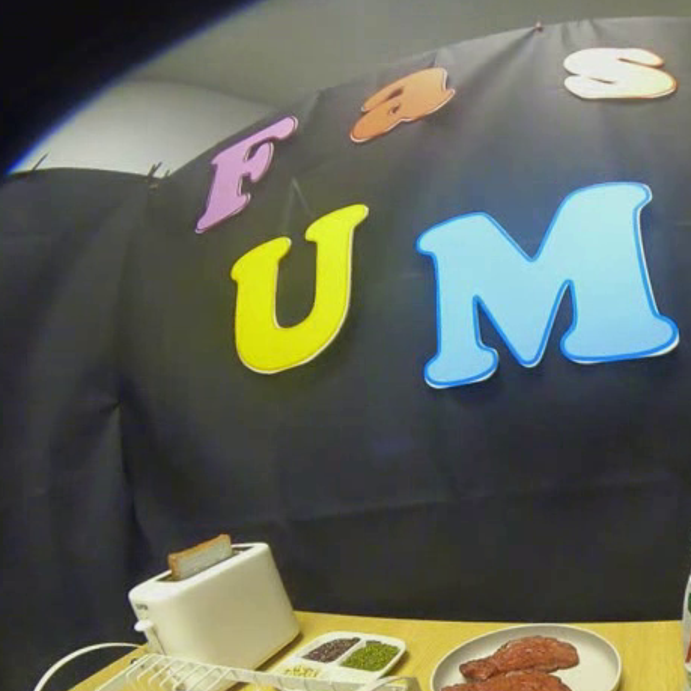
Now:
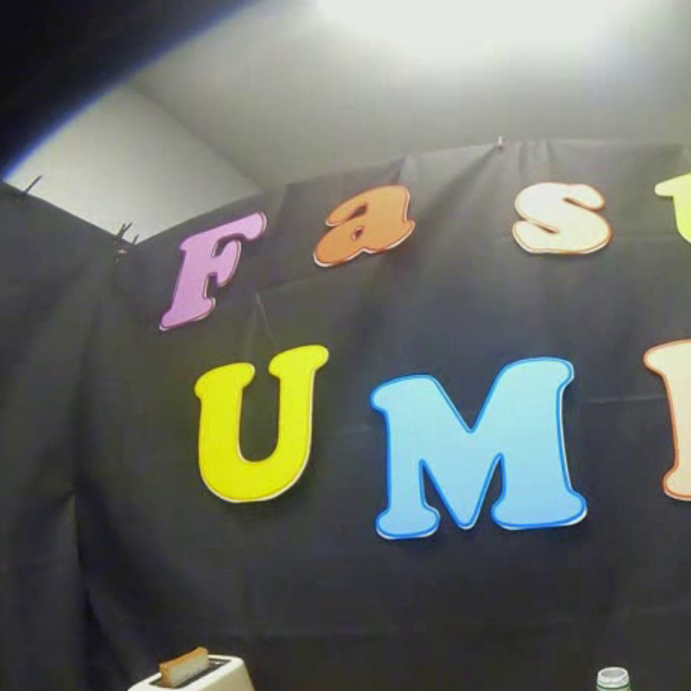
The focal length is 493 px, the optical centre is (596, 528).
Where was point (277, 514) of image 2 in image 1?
[315, 380]
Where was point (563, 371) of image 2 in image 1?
[639, 193]
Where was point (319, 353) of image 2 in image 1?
[358, 210]
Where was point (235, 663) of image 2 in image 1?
[257, 549]
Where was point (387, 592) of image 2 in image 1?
[438, 452]
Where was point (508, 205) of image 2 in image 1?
[555, 67]
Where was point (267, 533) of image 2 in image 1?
[304, 402]
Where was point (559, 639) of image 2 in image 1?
[649, 501]
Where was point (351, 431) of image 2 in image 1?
[395, 280]
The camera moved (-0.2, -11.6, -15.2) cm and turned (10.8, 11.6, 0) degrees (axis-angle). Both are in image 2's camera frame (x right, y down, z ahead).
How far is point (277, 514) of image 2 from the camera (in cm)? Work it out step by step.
In image 1: (315, 380)
Lens distortion: too large to triangulate
Depth by eye: about 72.0 cm
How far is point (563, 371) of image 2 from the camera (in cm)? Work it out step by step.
In image 1: (639, 193)
Lens distortion: too large to triangulate
Depth by eye: about 75.0 cm
